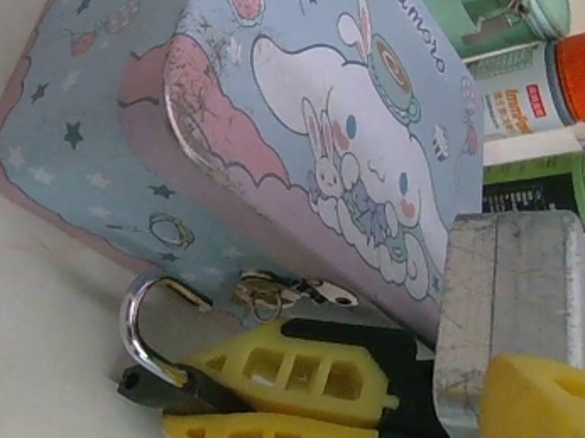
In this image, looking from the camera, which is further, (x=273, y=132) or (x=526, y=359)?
(x=273, y=132)

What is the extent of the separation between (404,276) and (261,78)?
0.085m

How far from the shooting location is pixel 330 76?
193 millimetres

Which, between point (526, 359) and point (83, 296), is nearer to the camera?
point (526, 359)

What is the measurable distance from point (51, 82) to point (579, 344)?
0.133 metres

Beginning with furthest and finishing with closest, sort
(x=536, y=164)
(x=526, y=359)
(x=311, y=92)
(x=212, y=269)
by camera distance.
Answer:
(x=536, y=164), (x=212, y=269), (x=311, y=92), (x=526, y=359)

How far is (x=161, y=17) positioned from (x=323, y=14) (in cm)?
6.3

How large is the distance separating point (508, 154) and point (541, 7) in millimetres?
228

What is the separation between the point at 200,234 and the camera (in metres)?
0.179

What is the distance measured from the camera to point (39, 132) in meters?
0.160

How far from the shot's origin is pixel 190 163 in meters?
0.141

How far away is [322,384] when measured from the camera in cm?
18.6

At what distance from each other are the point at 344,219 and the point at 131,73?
0.244ft

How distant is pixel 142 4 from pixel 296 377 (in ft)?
0.360

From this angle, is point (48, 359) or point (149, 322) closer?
point (48, 359)

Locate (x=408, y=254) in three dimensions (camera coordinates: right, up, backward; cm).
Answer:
(3.6, -1.1, -22.0)

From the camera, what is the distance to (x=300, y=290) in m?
0.198

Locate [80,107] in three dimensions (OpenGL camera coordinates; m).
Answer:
(-0.050, 0.026, -0.151)

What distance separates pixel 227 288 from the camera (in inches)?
8.55

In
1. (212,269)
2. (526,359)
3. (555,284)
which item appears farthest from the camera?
(212,269)

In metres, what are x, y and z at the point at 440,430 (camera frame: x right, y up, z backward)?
(0.035, -0.050, -0.171)

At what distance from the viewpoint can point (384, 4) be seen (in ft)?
0.753

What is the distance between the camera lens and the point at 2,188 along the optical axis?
17.7 centimetres
